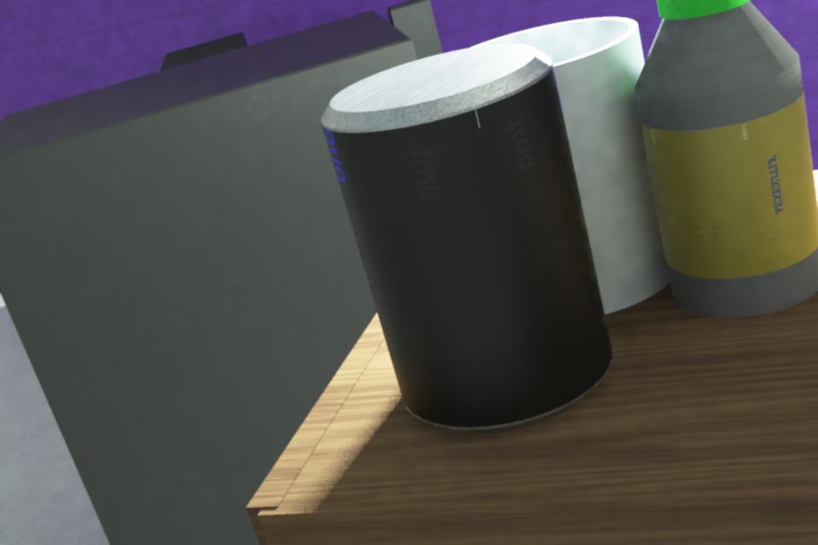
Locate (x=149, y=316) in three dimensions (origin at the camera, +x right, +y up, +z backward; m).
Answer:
(-0.453, -0.077, -1.863)

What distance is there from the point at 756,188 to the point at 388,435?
147 millimetres

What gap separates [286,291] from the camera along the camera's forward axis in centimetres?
188.8

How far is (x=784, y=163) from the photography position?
0.352 m

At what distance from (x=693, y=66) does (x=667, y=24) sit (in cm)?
2.0

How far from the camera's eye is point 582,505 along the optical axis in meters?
0.297

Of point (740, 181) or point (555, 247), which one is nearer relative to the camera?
point (555, 247)

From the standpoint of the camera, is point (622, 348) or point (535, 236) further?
point (622, 348)

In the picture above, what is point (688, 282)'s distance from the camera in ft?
1.243

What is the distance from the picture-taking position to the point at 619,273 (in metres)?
0.395

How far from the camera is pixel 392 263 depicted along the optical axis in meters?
0.325

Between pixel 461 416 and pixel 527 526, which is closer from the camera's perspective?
pixel 527 526

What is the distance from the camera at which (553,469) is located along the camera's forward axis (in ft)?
1.033

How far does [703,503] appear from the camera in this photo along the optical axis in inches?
11.23

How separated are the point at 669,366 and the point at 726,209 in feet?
0.183

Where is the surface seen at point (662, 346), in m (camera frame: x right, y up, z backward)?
(0.087, -0.025, -0.366)

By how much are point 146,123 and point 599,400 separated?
152.0cm
